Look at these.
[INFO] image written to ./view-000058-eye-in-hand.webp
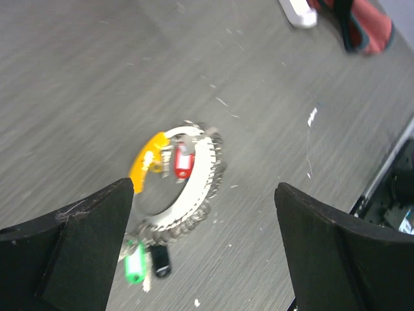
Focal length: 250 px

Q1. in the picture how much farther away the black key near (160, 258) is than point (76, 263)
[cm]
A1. about 20.8 centimeters

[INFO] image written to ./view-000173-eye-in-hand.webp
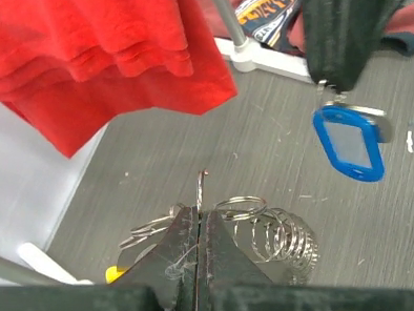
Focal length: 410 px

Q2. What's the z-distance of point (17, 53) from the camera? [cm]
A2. about 44.8 centimeters

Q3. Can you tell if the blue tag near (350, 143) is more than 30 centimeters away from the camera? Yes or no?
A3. no

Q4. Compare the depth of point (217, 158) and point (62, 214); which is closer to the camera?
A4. point (217, 158)

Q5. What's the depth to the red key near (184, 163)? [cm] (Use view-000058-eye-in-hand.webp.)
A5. about 31.3 centimeters

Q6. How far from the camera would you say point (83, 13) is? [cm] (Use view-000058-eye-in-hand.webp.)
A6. about 29.2 centimeters

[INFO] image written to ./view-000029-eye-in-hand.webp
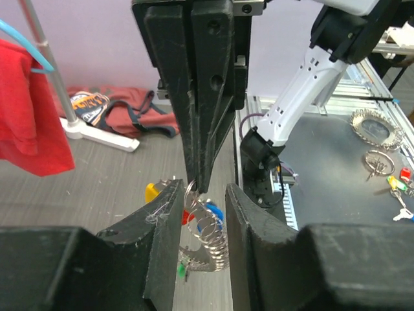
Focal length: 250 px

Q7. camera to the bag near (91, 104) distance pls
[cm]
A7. about 70.5 centimeters

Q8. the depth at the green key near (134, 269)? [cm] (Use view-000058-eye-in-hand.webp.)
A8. about 28.4 centimeters

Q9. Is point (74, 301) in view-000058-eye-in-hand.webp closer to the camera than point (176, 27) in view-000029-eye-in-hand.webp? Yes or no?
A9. yes

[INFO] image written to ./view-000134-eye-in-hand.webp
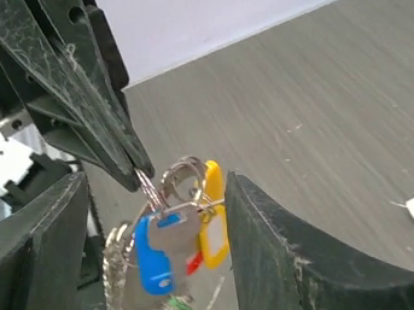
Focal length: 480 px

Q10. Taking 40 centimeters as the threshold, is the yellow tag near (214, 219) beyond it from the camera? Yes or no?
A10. no

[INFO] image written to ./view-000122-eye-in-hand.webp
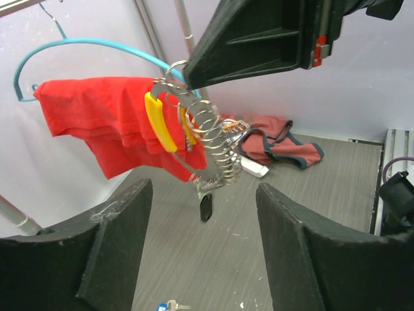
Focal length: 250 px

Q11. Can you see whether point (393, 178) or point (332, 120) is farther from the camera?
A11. point (332, 120)

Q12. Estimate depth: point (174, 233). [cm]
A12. about 65.2 centimeters

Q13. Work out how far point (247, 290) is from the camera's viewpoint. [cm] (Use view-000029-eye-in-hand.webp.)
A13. about 6.9 centimeters

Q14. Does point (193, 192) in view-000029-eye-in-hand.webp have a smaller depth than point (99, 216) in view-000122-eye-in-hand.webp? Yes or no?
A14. no

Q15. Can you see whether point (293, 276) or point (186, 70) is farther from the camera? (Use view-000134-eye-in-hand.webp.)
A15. point (186, 70)

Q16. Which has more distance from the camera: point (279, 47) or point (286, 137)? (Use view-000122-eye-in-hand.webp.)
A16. point (286, 137)

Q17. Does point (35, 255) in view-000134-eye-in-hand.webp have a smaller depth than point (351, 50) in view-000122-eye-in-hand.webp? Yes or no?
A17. yes

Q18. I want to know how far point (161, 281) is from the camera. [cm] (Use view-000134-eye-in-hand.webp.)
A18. about 21.7 centimeters

